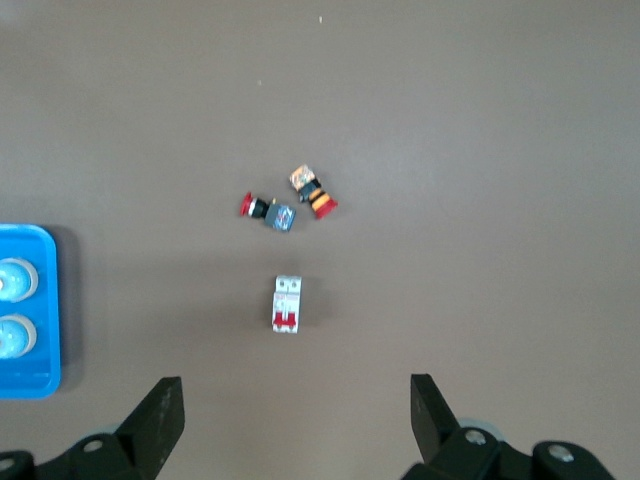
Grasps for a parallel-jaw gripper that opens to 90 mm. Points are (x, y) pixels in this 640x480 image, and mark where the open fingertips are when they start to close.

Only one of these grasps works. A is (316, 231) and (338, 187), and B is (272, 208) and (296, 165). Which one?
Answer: A

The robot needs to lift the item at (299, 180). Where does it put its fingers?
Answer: [[295, 167], [328, 218]]

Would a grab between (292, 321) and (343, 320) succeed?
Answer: No

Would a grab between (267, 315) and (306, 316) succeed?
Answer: Yes

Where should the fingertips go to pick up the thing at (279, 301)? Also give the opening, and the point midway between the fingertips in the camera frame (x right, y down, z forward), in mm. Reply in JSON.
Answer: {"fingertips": [[268, 302], [306, 305]], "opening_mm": 56, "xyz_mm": [-50, 90, 561]}

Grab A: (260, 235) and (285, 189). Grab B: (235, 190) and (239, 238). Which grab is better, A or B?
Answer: A

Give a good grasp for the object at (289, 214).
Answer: [[262, 228], [277, 194]]

